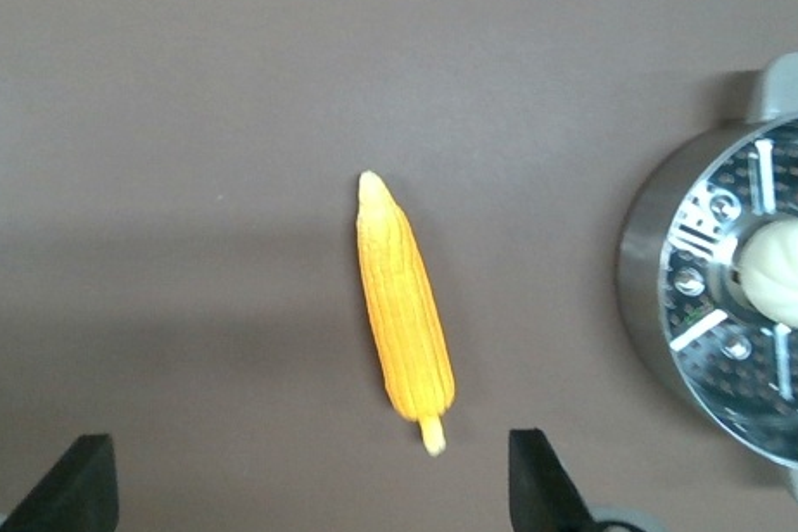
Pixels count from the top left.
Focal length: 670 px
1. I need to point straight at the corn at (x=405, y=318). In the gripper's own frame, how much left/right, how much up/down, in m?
right 0.046 metres / down 0.060 metres
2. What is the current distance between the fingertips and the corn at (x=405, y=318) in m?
0.308 metres
